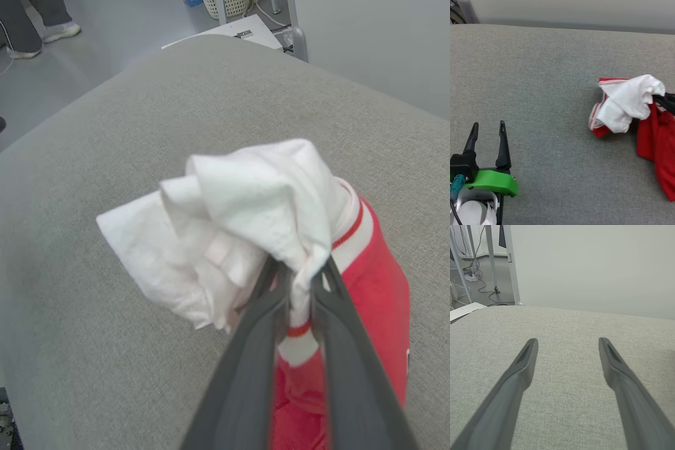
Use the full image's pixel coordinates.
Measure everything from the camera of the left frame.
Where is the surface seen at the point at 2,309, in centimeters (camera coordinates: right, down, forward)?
(-20.5, 7.9, 32.8)

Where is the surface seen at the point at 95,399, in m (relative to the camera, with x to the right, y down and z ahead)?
(-0.093, 0.127, 0.244)

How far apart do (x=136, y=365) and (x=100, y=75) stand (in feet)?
4.544

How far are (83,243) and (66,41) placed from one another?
1.752m

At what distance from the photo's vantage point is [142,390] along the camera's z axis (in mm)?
234

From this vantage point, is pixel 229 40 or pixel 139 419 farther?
pixel 229 40

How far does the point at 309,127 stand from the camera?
30.8cm

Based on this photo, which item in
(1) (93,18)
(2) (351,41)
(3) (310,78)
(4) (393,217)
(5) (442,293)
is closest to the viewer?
(5) (442,293)

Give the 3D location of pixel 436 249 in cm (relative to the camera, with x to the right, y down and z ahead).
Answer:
(15.4, 1.8, 20.0)

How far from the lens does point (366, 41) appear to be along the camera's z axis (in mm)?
521

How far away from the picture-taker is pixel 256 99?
1.193 feet

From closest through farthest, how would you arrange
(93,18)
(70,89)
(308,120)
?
(308,120) → (70,89) → (93,18)

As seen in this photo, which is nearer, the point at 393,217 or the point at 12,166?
the point at 393,217

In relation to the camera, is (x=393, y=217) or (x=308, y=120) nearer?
(x=393, y=217)

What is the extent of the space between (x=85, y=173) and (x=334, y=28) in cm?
53.0

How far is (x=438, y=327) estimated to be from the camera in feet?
0.574

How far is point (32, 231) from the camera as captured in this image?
377 millimetres

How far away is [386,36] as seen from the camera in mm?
473

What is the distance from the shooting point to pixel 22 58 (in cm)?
170.8

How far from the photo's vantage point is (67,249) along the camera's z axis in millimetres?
340

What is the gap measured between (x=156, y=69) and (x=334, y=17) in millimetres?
356

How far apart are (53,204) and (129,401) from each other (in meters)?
0.250

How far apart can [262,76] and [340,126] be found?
0.479ft
